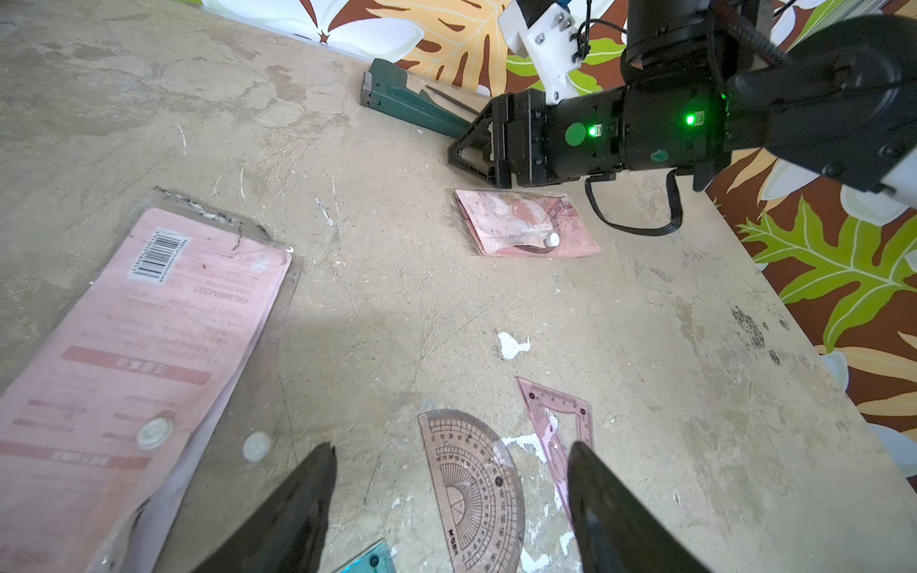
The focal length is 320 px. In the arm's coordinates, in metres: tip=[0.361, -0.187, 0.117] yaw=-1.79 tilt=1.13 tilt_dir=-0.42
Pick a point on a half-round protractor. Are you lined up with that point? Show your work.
Half-round protractor: at (473, 468)
Going straight down, the gripper lands at: (378, 492)
Gap right in the picture ≈ 0.057 m
Gap up in the picture ≈ 0.013 m
Picture right, in the arm's axes = (cos(yaw), sin(yaw)) = (cos(-1.79), sin(-1.79)) = (-0.217, -0.976)
Picture up, in the arm's axes = (-sin(yaw), cos(yaw)) = (0.976, -0.217)
Move = gap right × picture right + gap up × picture up = 0.057 × (-0.217, -0.976) + 0.013 × (0.976, -0.217) = (0.000, -0.058) m
New position = tip + move = (0.361, -0.187) + (0.000, -0.058) = (0.361, -0.245) m
Distance to move = √(0.000² + (-0.058)²) = 0.058 m
Lined up (within 0.02 m)? 0.058 ≥ 0.02, so no
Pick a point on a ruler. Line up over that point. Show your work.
Ruler: at (549, 402)
Going straight down, the gripper lands at: (378, 492)
Gap right in the picture ≈ 0.122 m
Gap up in the picture ≈ 0.057 m
Picture right, in the arm's axes = (cos(yaw), sin(yaw)) = (cos(-1.79), sin(-1.79)) = (-0.217, -0.976)
Picture up, in the arm's axes = (-sin(yaw), cos(yaw)) = (0.976, -0.217)
Move = gap right × picture right + gap up × picture up = 0.122 × (-0.217, -0.976) + 0.057 × (0.976, -0.217) = (0.029, -0.131) m
New position = tip + move = (0.361, -0.187) + (0.029, -0.131) = (0.390, -0.318) m
Distance to move = √(0.029² + (-0.131)²) = 0.134 m
Already lined up (within 0.02 m)? 0.134 ≥ 0.02, so no
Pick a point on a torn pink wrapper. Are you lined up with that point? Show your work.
Torn pink wrapper: at (514, 221)
Going straight down, the gripper lands at: (378, 492)
Gap right in the picture ≈ 0.102 m
Gap up in the picture ≈ 0.218 m
Picture right, in the arm's axes = (cos(yaw), sin(yaw)) = (cos(-1.79), sin(-1.79)) = (-0.217, -0.976)
Picture up, in the arm's axes = (-sin(yaw), cos(yaw)) = (0.976, -0.217)
Move = gap right × picture right + gap up × picture up = 0.102 × (-0.217, -0.976) + 0.218 × (0.976, -0.217) = (0.191, -0.147) m
New position = tip + move = (0.361, -0.187) + (0.191, -0.147) = (0.552, -0.334) m
Distance to move = √(0.191² + (-0.147)²) = 0.241 m
Lined up (within 0.02 m)? 0.241 ≥ 0.02, so no
